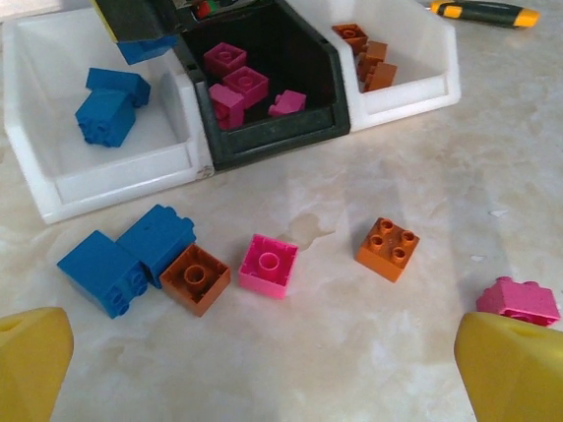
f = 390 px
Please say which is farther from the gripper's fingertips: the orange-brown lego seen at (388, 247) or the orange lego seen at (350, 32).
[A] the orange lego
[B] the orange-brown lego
A
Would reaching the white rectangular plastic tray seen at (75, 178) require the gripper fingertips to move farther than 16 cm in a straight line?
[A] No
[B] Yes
B
